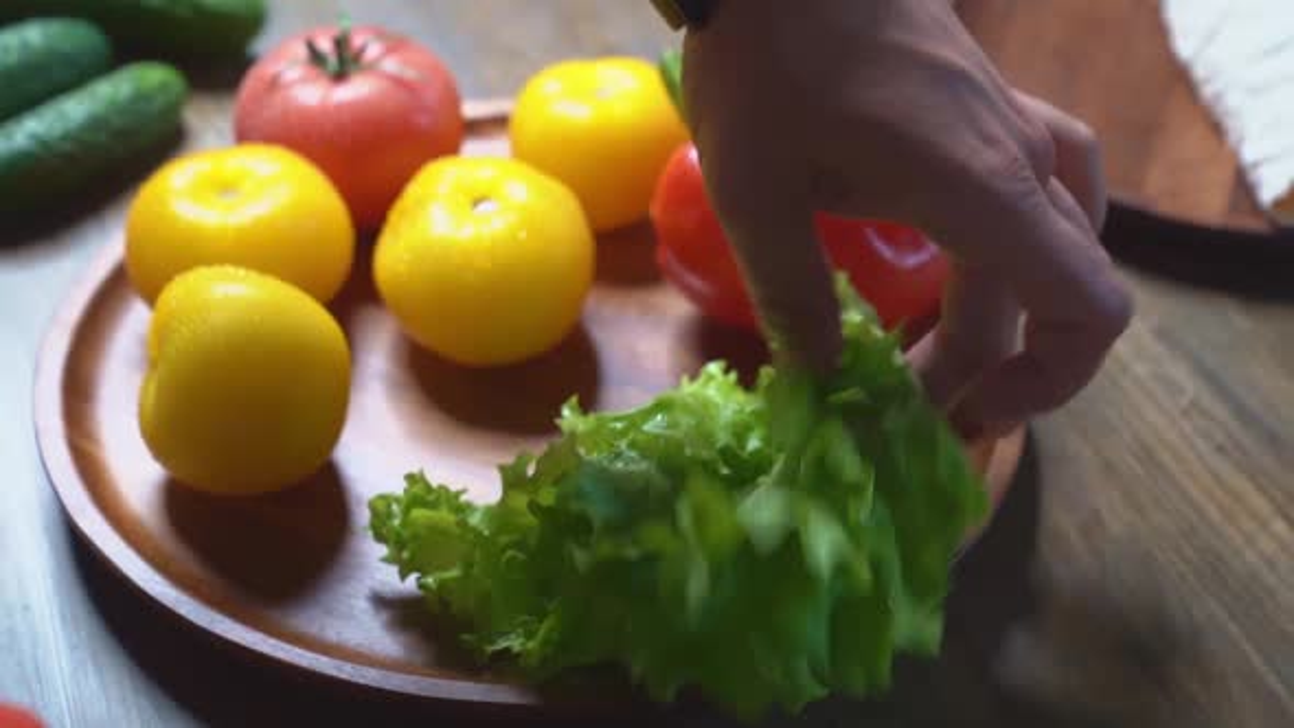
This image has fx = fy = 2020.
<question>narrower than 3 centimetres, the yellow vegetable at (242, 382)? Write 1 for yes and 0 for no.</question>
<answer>0</answer>
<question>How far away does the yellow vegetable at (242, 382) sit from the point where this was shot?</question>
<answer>61.2 centimetres</answer>
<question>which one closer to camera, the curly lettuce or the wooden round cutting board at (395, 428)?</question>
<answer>The curly lettuce</answer>
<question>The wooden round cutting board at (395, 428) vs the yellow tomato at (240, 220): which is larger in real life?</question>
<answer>The wooden round cutting board</answer>
